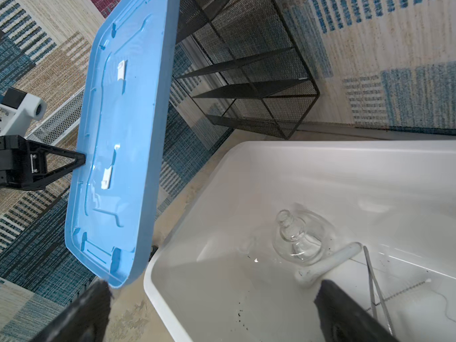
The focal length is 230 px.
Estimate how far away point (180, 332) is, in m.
0.206
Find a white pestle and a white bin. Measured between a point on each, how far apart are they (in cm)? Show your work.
White pestle: pixel (308, 274), depth: about 32.3 cm
White bin: pixel (436, 203), depth: about 20.8 cm
Difference across the image: about 13.3 cm
Depth difference = 32.3 - 20.8 = 11.5 cm
Straight-line distance = sqrt(difference across the image^2 + depth difference^2) = sqrt(13.3^2 + 11.5^2) = 17.6 cm
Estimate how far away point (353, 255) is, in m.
0.315
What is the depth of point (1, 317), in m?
0.645
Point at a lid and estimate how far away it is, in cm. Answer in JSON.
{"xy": [125, 104], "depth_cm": 29.9}
